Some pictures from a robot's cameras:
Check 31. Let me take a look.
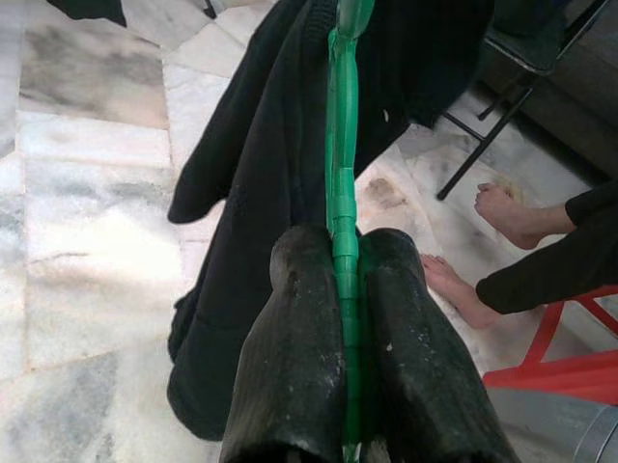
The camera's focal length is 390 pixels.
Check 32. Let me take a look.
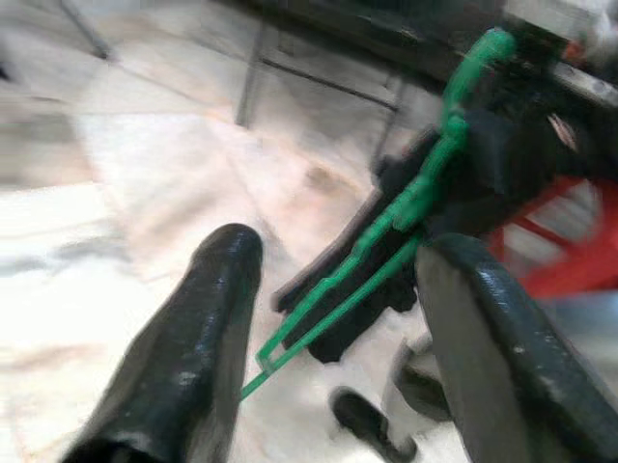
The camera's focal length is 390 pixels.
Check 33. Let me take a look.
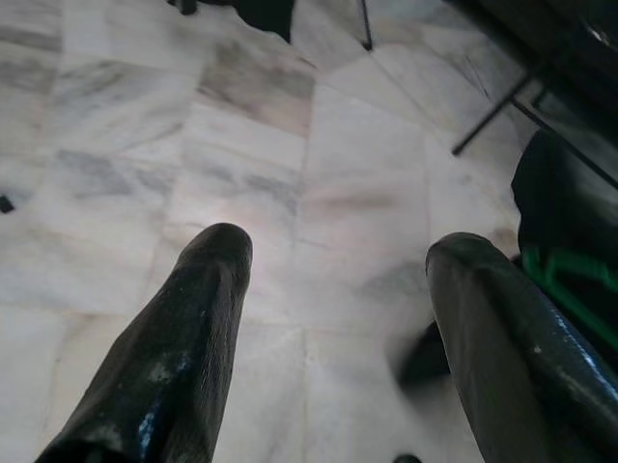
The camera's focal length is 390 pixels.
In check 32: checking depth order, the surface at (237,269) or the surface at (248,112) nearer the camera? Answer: The surface at (237,269).
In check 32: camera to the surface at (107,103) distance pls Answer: Maybe 1.000 m.
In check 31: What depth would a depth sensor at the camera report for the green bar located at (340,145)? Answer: Estimated at 0.097 m.
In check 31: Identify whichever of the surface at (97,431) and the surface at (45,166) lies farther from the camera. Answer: The surface at (45,166) is deeper.
